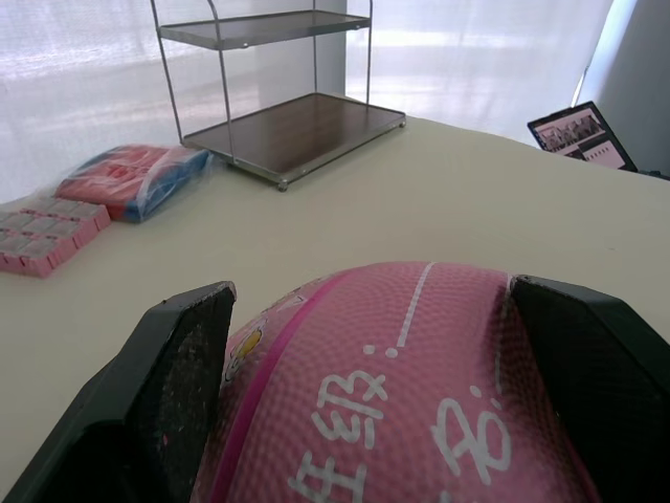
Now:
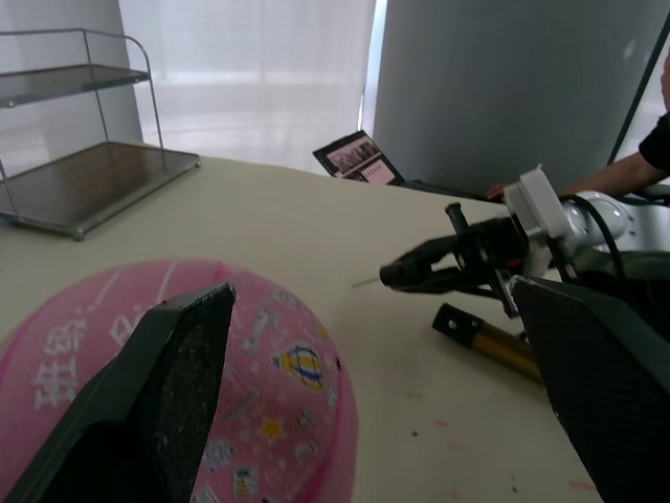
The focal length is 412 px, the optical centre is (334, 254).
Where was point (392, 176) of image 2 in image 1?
[621, 162]
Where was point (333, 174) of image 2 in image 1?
[548, 151]
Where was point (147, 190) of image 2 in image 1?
[350, 146]
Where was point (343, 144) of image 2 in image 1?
[561, 117]
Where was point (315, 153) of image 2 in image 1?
[530, 124]
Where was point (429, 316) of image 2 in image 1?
out of view
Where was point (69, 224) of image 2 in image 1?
[276, 173]
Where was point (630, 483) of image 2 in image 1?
on the gripper
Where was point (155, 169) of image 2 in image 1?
[358, 125]
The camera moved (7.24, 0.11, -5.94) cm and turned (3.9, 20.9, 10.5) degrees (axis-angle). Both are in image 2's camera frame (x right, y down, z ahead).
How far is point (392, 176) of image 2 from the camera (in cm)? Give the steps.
Same point in image 1: (621, 162)
Lens distortion: too large to triangulate
Depth ≈ 108.6 cm
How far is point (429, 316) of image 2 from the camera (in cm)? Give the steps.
Same point in image 1: out of view, so can't triangulate
Depth ≈ 42.3 cm
